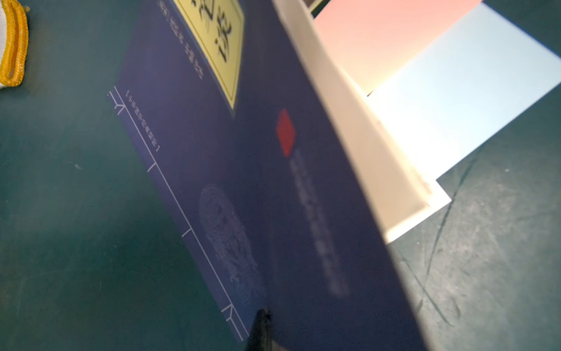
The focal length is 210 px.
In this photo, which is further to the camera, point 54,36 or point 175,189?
point 54,36

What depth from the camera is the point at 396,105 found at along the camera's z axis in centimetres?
11.4

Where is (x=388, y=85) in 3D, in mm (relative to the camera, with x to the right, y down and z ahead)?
(58, -45, 116)

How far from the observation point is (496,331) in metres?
0.10

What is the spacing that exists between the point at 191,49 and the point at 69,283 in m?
0.19

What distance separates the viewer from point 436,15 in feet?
0.37

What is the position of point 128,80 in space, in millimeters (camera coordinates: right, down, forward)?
(-112, -65, 155)

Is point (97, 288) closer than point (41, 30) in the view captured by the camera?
Yes

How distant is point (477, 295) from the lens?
3.90 inches

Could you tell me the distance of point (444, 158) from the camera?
4.23 inches

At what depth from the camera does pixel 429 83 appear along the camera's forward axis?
4.41 inches

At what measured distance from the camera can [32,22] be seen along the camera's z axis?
18.8 centimetres

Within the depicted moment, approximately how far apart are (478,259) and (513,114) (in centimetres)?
6.6

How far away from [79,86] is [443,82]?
0.25m

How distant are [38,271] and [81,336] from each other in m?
0.07

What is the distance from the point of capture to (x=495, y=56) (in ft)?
0.35

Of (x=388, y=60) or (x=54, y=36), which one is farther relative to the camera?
(x=54, y=36)
